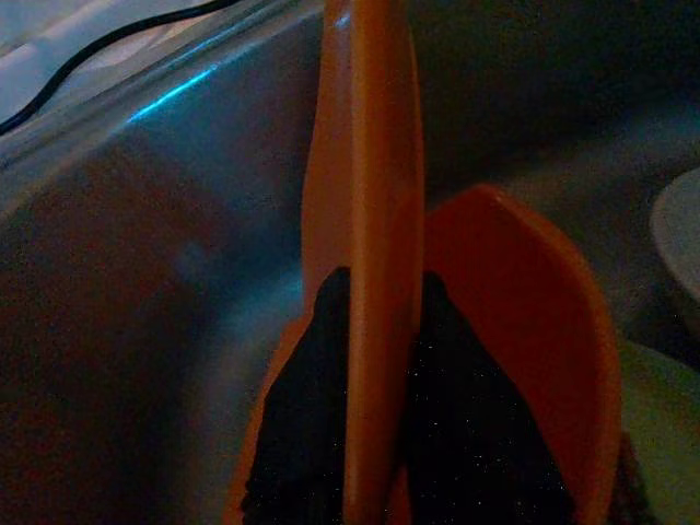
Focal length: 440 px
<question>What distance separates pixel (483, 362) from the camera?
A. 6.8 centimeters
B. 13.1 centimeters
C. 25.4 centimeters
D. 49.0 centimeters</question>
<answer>A</answer>
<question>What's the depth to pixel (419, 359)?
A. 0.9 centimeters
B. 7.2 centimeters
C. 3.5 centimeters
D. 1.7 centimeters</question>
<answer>B</answer>
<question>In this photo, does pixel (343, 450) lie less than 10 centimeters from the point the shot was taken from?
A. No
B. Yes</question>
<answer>B</answer>
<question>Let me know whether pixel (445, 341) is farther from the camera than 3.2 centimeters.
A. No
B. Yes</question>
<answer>B</answer>
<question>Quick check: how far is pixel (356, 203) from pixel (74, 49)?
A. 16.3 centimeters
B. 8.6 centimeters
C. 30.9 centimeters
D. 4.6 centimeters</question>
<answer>C</answer>
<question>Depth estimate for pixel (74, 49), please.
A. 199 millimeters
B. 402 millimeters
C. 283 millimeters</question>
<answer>C</answer>
